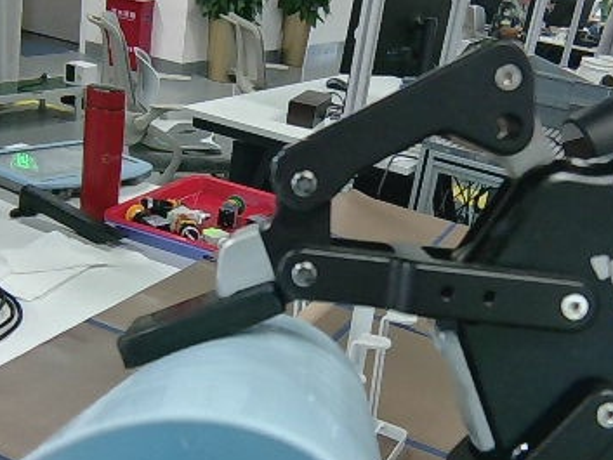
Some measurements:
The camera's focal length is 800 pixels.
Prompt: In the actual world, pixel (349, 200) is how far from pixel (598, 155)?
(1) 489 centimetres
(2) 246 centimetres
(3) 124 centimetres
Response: 3

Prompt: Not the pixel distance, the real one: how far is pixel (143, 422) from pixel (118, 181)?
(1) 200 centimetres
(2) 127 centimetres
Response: 2

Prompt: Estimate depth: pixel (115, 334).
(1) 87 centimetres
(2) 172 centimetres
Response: 1

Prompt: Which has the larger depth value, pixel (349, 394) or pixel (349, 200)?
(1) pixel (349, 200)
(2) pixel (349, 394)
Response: 1

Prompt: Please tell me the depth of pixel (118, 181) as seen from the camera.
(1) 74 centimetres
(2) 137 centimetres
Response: 2

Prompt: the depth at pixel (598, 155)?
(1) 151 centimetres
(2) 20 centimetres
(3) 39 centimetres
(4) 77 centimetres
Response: 2

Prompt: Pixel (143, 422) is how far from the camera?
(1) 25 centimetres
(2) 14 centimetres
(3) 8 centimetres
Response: 2

